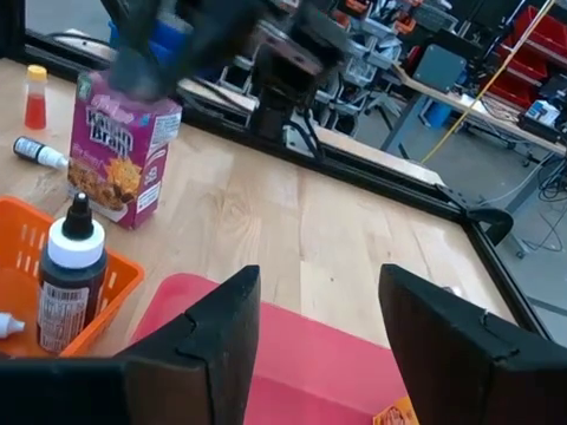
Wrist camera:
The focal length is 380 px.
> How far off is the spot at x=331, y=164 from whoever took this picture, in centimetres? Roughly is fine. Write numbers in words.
Fifty-nine centimetres
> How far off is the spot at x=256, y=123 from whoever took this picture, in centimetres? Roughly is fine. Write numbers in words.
Fifty-six centimetres
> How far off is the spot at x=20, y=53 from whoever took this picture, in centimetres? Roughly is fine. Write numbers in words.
Fifty centimetres
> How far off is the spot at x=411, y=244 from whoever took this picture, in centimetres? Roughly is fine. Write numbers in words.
Fifty-three centimetres
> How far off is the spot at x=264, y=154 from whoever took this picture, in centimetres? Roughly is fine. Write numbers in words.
Fifty-seven centimetres
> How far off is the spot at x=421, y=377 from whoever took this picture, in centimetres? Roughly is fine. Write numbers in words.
Eight centimetres
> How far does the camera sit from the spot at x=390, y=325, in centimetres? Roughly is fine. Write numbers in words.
Ten centimetres
